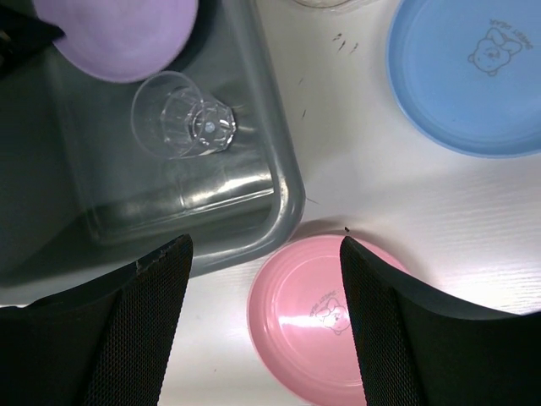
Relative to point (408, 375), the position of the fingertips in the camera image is higher.
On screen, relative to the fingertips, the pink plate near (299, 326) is lower.
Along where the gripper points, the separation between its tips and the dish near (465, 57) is 229 millimetres.
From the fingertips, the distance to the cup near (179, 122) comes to 311 millimetres.
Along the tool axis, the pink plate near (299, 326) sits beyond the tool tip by 57 millimetres.
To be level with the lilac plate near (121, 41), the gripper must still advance 329 millimetres.
